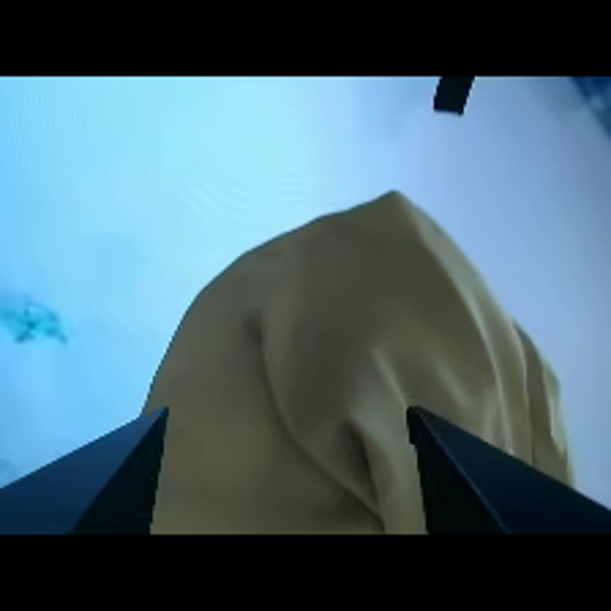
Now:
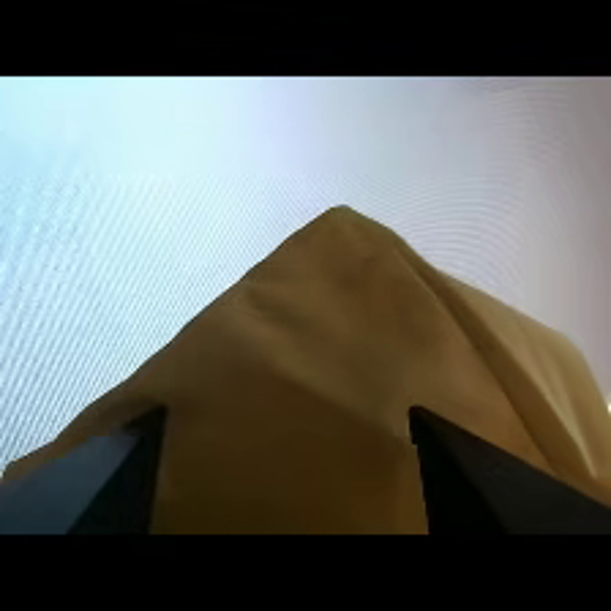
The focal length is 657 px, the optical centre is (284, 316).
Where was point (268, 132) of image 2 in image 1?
[197, 144]
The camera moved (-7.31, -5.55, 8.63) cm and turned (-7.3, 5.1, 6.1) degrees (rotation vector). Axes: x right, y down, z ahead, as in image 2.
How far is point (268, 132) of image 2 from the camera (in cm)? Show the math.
Same point in image 1: (197, 144)
Lens distortion: small
With the camera's turn undone = (197, 144) rotated by (7.3, -5.1, -6.1) degrees = (108, 61)
Shift in x = 108 - 268 = -160 px
Pixels from centre = 108 - 284 = -176 px
Depth = (focal length · move right - pixels from centre · move ahead) / shift = (657 · (-7.31) - (-176) · 8.63) / (-160) = (-4802.67 - (-1518.88)) / (-160) = -3283.79 / (-160) = 20.5 cm
